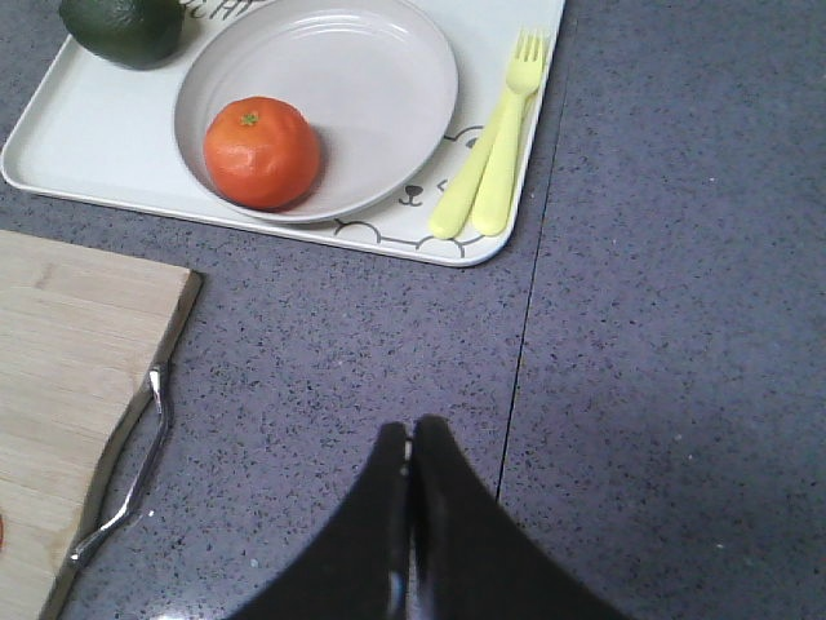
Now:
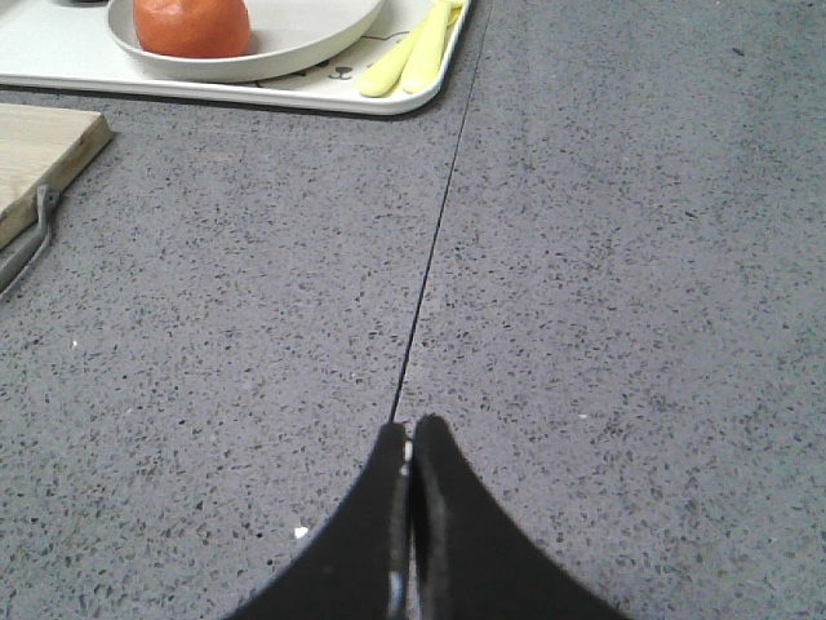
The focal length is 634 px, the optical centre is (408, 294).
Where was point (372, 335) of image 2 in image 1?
hidden
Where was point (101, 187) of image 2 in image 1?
[202, 353]
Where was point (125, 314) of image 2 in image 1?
[247, 515]
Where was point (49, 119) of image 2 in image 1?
[145, 277]
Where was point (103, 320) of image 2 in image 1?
[230, 522]
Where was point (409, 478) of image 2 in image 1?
on the gripper
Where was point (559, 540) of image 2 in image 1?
out of view
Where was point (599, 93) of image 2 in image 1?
[675, 233]
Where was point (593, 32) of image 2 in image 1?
[677, 127]
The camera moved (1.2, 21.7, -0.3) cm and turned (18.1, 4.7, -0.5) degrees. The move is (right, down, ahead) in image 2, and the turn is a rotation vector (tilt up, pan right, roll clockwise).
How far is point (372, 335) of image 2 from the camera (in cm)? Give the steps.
In image 1: hidden, so can't triangulate
Depth ≈ 28.0 cm
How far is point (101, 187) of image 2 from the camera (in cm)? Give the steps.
In image 1: (202, 353)
Lens distortion: small
Without the rotation = (202, 353) rotated by (-18.1, -4.7, 0.5) degrees = (120, 572)
Shift in y = 572 − 187 = 385 px
Pixels from centre = 572 − 294 = 278 px
Depth = (focal length × move down − pixels from centre × move ahead) / shift = (634 × 21.7 − 278 × (-0.3)) / 385 = (13757.8 − (-83.4)) / 385 = 13841.2 / 385 = 36.0 cm
